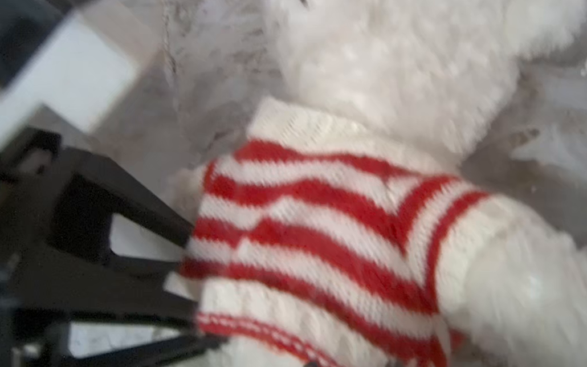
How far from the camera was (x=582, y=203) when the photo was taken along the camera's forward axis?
0.173m

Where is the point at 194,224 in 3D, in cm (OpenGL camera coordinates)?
(-4.6, -1.8, -19.8)

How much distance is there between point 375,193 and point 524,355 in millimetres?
63

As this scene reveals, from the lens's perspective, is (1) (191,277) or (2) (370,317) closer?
(2) (370,317)

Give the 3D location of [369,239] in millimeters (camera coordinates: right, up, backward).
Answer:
(25, -17, -125)

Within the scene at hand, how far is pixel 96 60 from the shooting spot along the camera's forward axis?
10.9 centimetres

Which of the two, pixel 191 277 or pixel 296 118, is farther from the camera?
pixel 191 277

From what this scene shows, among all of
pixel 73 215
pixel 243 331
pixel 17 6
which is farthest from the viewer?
pixel 73 215

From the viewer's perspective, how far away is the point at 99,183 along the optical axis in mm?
173

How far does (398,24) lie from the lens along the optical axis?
142 millimetres

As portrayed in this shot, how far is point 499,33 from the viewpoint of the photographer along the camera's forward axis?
0.468ft

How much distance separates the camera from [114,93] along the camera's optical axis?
0.114 metres

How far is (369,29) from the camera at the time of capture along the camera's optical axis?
143 millimetres

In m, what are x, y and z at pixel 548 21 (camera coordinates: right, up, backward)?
(0.103, 0.061, -0.138)

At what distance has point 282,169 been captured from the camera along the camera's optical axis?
0.147 m

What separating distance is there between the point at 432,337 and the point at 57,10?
0.138m

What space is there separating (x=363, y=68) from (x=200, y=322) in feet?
0.337

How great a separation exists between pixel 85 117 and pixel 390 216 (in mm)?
94

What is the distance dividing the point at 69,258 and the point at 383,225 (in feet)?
0.342

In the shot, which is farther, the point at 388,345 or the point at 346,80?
the point at 346,80

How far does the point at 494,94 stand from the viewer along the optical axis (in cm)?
14.7

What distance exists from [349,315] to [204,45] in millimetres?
243

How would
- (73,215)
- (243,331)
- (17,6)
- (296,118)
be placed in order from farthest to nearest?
(73,215) → (296,118) → (243,331) → (17,6)
